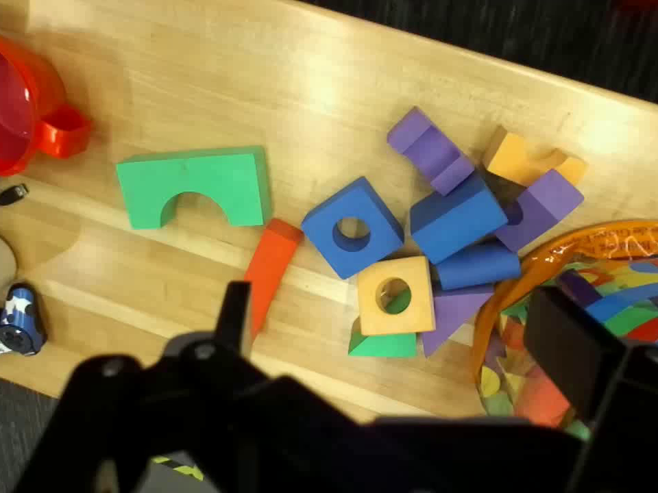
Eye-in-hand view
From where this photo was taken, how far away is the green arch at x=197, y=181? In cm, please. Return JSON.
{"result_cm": 50.3}
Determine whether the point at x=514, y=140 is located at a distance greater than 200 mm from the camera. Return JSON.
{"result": true}
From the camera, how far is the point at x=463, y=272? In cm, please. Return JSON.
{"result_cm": 50.0}
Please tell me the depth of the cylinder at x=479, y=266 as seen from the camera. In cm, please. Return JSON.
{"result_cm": 49.6}
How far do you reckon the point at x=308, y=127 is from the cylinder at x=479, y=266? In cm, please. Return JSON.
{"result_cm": 21.6}
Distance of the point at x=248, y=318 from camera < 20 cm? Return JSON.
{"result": true}
